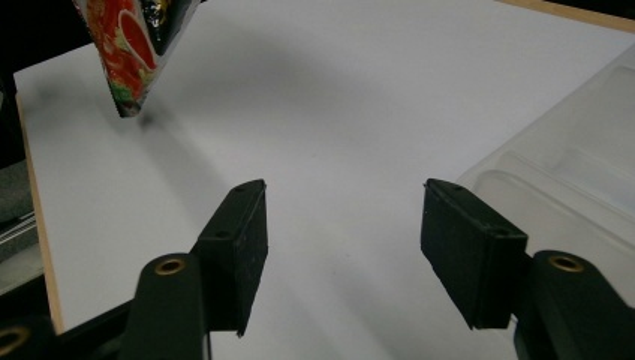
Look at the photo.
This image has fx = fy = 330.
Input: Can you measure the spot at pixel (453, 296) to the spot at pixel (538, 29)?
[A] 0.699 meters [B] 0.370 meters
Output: B
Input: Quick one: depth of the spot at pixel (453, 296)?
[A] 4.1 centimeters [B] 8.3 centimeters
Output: B
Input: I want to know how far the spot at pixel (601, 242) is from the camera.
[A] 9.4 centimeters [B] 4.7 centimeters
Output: A
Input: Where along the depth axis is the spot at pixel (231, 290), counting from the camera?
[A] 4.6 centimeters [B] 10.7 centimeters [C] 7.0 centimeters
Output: C
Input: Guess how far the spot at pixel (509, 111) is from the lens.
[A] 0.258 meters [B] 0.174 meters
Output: A
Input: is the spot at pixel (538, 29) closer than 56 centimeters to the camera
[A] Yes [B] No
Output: A
